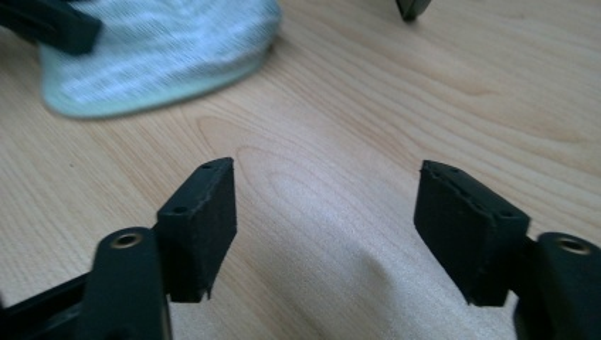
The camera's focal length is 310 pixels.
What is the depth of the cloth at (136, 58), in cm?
16.5
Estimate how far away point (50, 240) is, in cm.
12.2
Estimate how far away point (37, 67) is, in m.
0.18
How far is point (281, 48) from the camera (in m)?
0.20
